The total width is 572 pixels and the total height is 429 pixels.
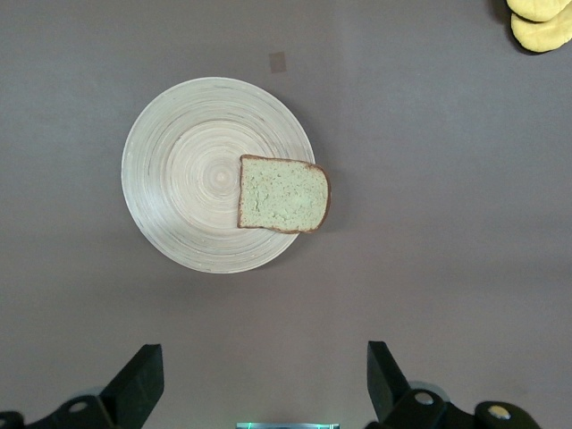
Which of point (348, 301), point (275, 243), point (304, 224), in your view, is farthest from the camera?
point (348, 301)

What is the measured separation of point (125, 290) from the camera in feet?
2.001

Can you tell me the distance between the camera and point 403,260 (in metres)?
0.583

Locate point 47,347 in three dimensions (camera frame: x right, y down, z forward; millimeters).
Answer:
(-444, 237, 632)

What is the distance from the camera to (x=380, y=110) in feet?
1.779

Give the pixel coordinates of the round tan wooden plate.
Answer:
(183, 171)

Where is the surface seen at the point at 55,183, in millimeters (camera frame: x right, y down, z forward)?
(-394, -59, 580)

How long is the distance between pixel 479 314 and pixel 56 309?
0.749 m

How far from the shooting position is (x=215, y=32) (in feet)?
1.746

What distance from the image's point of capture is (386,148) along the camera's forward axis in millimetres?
552

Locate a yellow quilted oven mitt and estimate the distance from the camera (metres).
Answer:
(541, 17), 0.485 metres

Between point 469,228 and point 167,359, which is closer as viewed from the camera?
point 469,228

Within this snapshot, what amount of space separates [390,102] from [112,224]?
1.650 feet

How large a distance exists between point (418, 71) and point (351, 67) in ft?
0.338

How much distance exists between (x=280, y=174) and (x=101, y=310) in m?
0.409

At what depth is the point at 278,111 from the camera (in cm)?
51.8

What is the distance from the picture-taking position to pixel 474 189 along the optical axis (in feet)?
1.831

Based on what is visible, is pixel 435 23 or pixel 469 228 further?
pixel 469 228

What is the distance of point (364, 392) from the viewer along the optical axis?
2.061 ft
